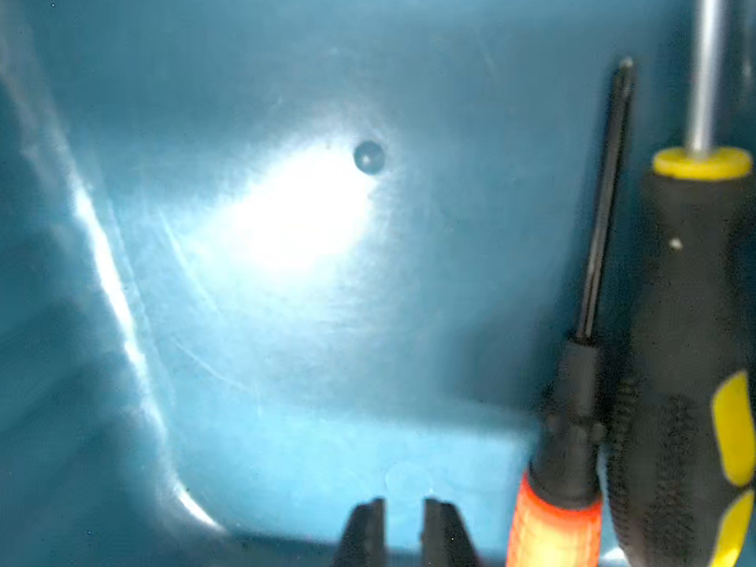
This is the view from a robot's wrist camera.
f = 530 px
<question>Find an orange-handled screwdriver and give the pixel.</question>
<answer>(551,566)</answer>
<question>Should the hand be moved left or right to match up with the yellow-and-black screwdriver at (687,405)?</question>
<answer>right</answer>
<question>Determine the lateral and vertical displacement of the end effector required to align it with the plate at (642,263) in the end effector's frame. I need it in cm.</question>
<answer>No plate in view.</answer>
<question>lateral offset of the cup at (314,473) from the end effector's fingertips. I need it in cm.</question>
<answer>No cup visible.</answer>
